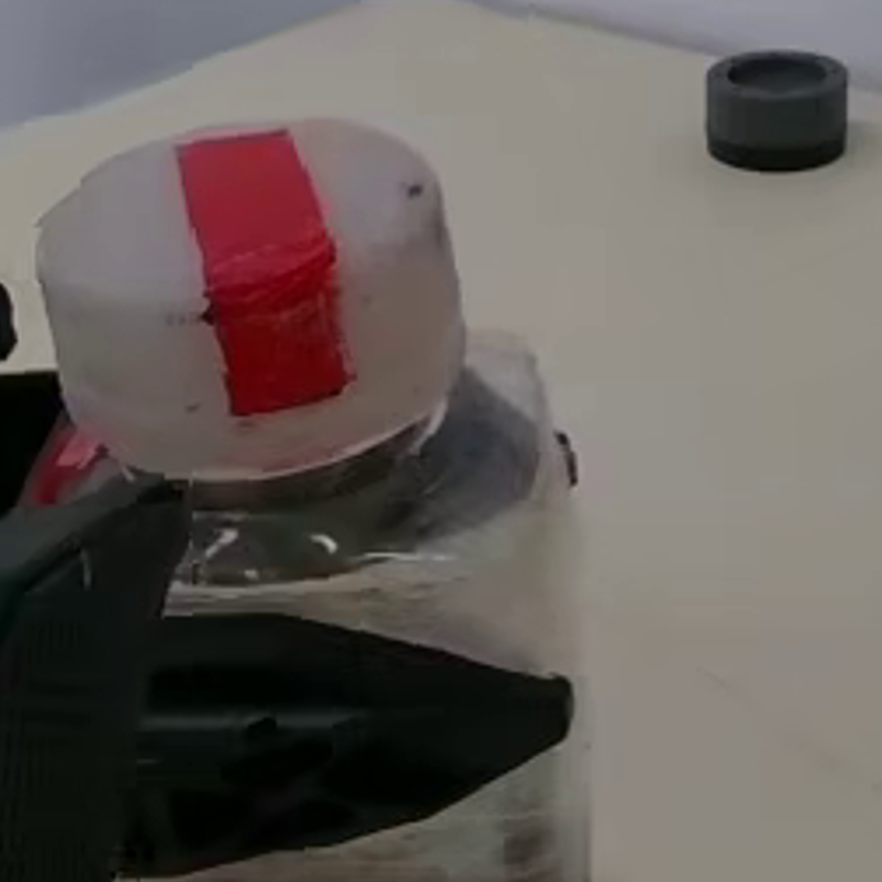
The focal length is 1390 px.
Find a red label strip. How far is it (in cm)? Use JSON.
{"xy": [253, 201], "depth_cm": 13.2}
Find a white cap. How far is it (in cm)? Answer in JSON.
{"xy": [253, 281], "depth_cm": 12.4}
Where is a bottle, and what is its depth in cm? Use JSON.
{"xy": [313, 446], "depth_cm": 13.6}
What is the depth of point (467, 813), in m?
0.15
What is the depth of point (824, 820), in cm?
30.7
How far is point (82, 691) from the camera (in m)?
0.08
